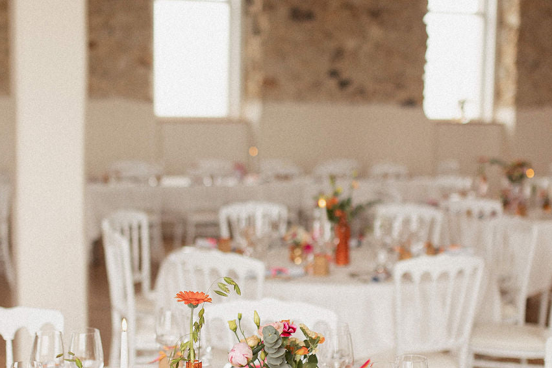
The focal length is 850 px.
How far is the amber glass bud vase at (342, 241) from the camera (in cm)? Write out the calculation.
Opposite edges: (342, 217), (342, 265)
Actual size ~ 24.8 cm
Size in pixels = 265 - 217 = 48 px
Depth = focal length * actual size / size in pixels = 850 * 24.8 / 48 = 439.2 cm
